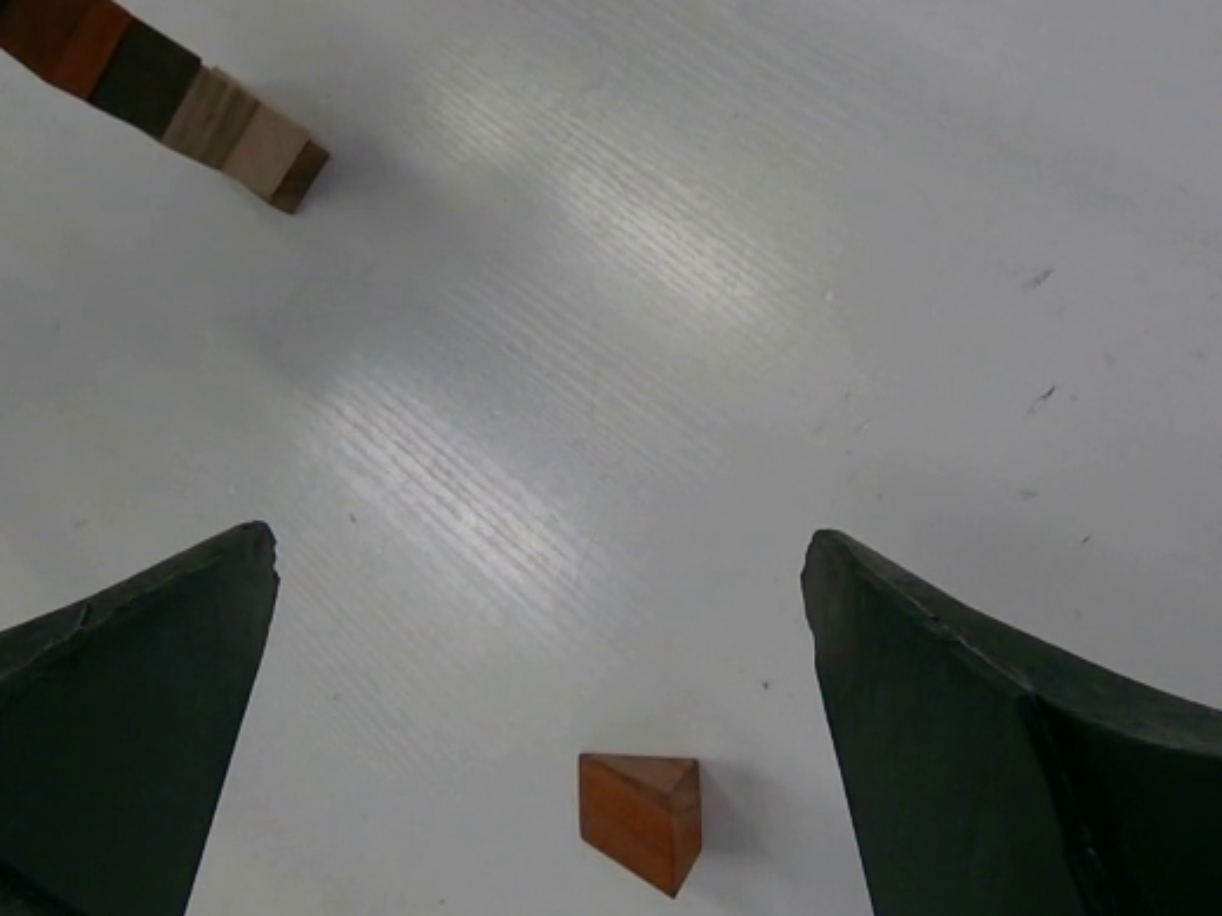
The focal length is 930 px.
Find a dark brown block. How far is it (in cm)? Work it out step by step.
Position in the image: (144, 83)
Endpoints: (125, 119), (169, 38)
Size in pixels = sqrt((169 - 125)^2 + (119 - 38)^2) = 92 px
True size ≈ 2.8 cm
Depth = focal length * true size / size in pixels = 930 * 2.8 / 92 = 28.3 cm
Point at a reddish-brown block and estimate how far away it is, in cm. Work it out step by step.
Position in the image: (636, 801)
Endpoints: (640, 757), (640, 877)
Size in pixels = 877 - 757 = 120 px
True size ≈ 3.6 cm
Depth = focal length * true size / size in pixels = 930 * 3.6 / 120 = 27.9 cm
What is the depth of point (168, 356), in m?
0.39
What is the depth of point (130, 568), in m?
0.39
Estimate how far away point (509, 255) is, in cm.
33.8
